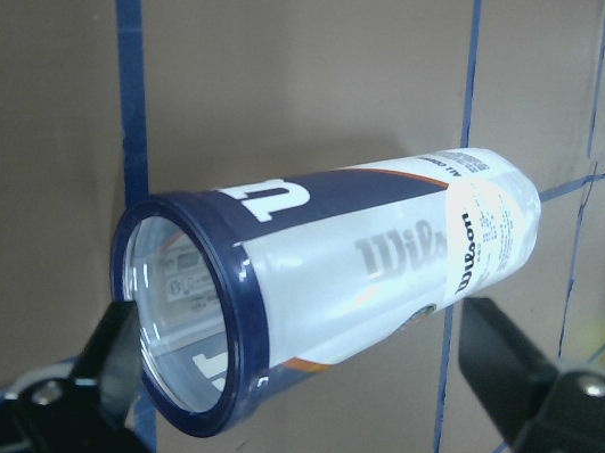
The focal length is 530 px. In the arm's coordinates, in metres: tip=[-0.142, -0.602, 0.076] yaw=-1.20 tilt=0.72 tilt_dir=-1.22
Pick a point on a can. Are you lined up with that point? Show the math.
Can: at (260, 283)
Spot straight below the gripper: (299, 309)
Offset right in the picture ≈ -0.013 m
Offset up in the picture ≈ 0.011 m
Picture right, in the arm's axes = (cos(yaw), sin(yaw)) = (cos(-1.20), sin(-1.20)) = (0.362, -0.932)
Picture up, in the arm's axes = (-sin(yaw), cos(yaw)) = (0.932, 0.362)
Move = offset right · picture right + offset up · picture up = -0.013 · (0.362, -0.932) + 0.011 · (0.932, 0.362) = (0.006, 0.016) m
Target = tip + move = (-0.142, -0.602) + (0.006, 0.016) = (-0.136, -0.586) m
Distance to move = √(0.006² + 0.016²) = 0.017 m
Lined up (within 0.02 m)? 0.017 < 0.02, so yes
